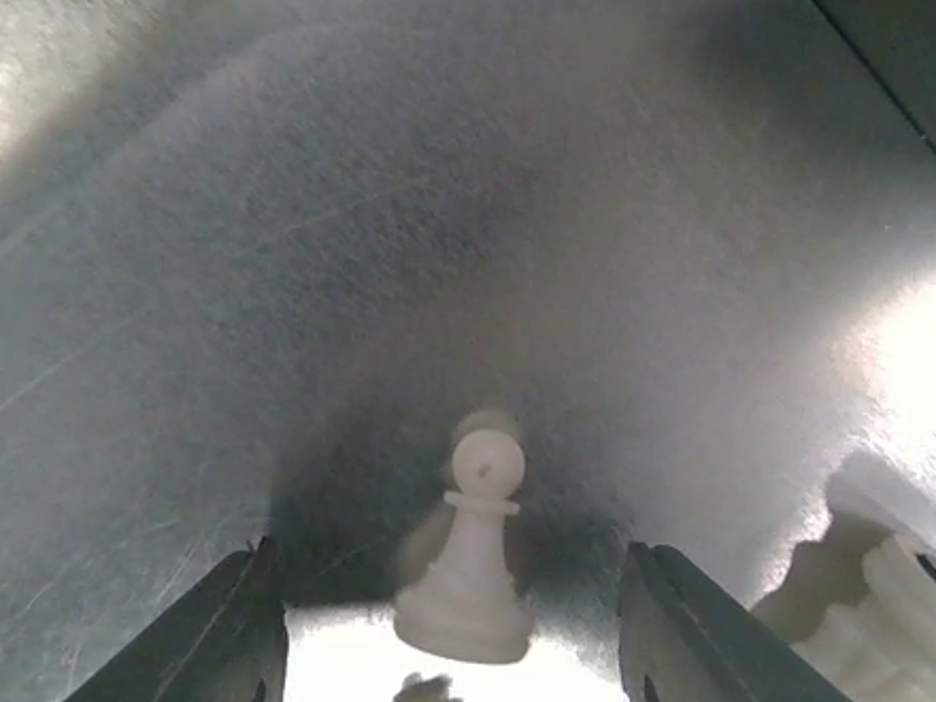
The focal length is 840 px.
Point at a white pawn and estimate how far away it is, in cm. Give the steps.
Location: (462, 611)
Endpoints: (460, 659), (480, 430)
Size in the image = √((480 - 460)² + (659 - 430)²) = 230 px
Actual size ≈ 2.7 cm
Depth = focal length × actual size / size in the image = 840 × 2.7 / 230 = 9.9 cm
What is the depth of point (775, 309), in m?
0.097
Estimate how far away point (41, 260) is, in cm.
9.8
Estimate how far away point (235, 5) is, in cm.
9.5
